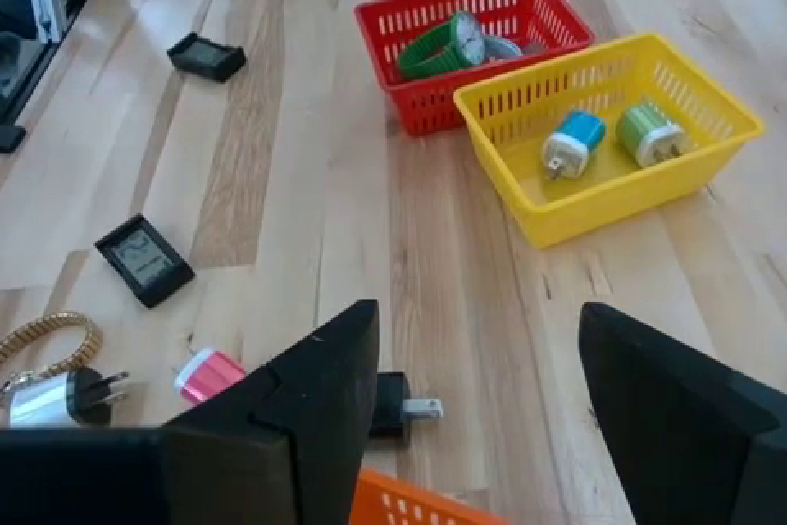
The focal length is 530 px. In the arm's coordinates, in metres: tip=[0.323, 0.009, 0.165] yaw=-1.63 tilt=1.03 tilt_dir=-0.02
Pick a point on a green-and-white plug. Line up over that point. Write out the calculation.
Green-and-white plug: at (651, 133)
Where the gripper would land: (481, 509)
Error right in the picture ~ 0.123 m
Error up in the picture ~ 0.210 m
Picture right, in the arm's axes = (cos(yaw), sin(yaw)) = (cos(-1.63), sin(-1.63)) = (-0.059, -0.998)
Picture up, in the arm's axes = (-sin(yaw), cos(yaw)) = (0.998, -0.059)
Move = error right * picture right + error up * picture up = 0.123 * (-0.059, -0.998) + 0.210 * (0.998, -0.059) = (0.202, -0.135) m
Target = tip + move = (0.323, 0.009) + (0.202, -0.135) = (0.525, -0.126) m
Distance to move = sqrt(0.202**2 + (-0.135)**2) = 0.243 m
Lined up to begin with (within 0.02 m)? 0.243 >= 0.02, so no
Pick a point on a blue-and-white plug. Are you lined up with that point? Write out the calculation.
Blue-and-white plug: at (571, 146)
Where the gripper would land: (481, 509)
Error right in the picture ~ 0.070 m
Error up in the picture ~ 0.202 m
Picture right, in the arm's axes = (cos(yaw), sin(yaw)) = (cos(-1.63), sin(-1.63)) = (-0.059, -0.998)
Picture up, in the arm's axes = (-sin(yaw), cos(yaw)) = (0.998, -0.059)
Move = error right * picture right + error up * picture up = 0.070 * (-0.059, -0.998) + 0.202 * (0.998, -0.059) = (0.197, -0.082) m
Target = tip + move = (0.323, 0.009) + (0.197, -0.082) = (0.520, -0.073) m
Distance to move = sqrt(0.197**2 + (-0.082)**2) = 0.213 m
Lined up (within 0.02 m)? 0.213 >= 0.02, so no
